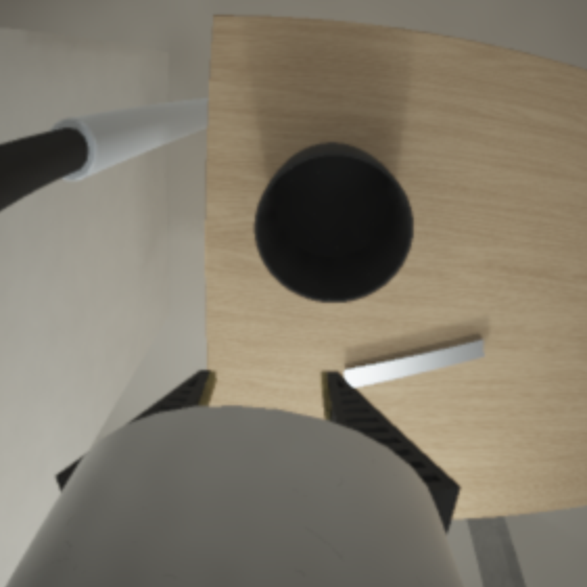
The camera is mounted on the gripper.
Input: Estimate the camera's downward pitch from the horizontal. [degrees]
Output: Around 64°
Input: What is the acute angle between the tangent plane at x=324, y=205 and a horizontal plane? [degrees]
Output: Around 0°
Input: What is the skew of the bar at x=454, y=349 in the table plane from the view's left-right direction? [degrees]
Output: Around 15°
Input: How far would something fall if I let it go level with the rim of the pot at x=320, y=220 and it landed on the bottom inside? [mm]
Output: Around 118 millimetres
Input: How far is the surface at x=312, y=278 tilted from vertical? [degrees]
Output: Around 1°
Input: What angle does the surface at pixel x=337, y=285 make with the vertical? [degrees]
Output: Around 1°
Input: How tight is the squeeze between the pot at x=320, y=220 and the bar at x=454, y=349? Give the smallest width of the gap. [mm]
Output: Around 172 millimetres
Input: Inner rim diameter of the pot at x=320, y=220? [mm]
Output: Around 161 millimetres
